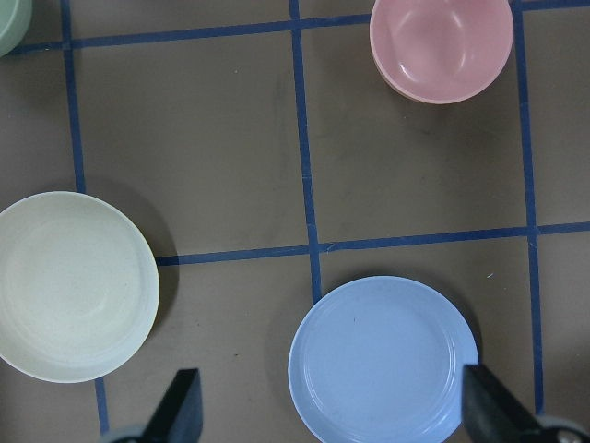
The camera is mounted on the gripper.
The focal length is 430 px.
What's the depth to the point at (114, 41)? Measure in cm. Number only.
45.8
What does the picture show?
Several pieces of round, pastel-coloured tableware sit on a brownish-grey surface marked with a grid of blue lines, with dark gripper fingers at the bottom edge.
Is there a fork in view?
No, there isn't.
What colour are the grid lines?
Blue
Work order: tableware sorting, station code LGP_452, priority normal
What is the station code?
LGP_452
